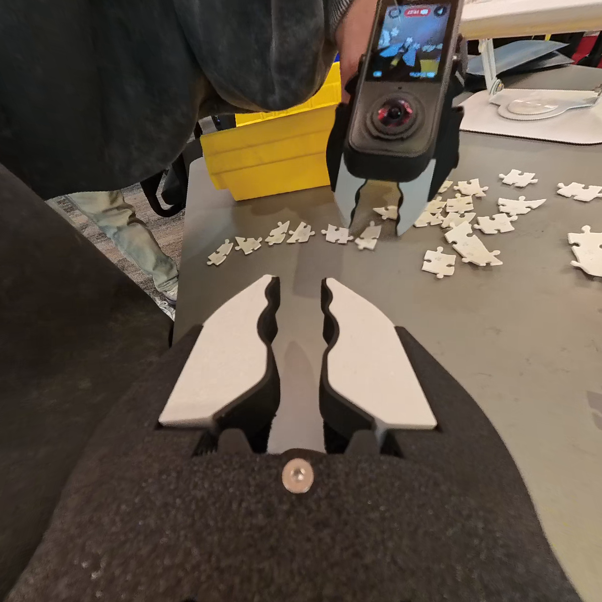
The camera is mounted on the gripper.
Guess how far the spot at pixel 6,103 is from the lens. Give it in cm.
18.7cm
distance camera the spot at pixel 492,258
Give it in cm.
23.4cm
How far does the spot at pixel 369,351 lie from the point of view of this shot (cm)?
8.3cm
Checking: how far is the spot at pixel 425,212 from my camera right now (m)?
0.298m
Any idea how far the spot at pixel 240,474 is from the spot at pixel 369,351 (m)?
0.051m
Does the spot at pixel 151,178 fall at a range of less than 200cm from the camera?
Yes
